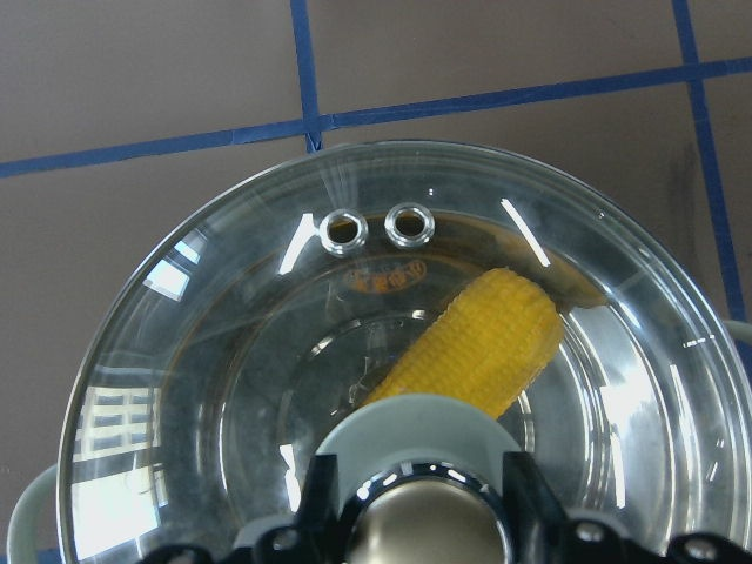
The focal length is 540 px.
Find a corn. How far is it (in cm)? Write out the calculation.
Position in the image: (497, 335)
Endpoints: (431, 325), (512, 400)
Size in the image = √((512 - 431)² + (400 - 325)²) = 110 px
Actual size ≈ 4.9 cm
Distance = focal length · actual size / size in the image = 540 · 4.9 / 110 = 24.1 cm
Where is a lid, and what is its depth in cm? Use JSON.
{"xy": [254, 329], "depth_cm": 26.2}
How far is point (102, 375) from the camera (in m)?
0.198
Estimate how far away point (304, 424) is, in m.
0.297
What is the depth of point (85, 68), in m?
0.345
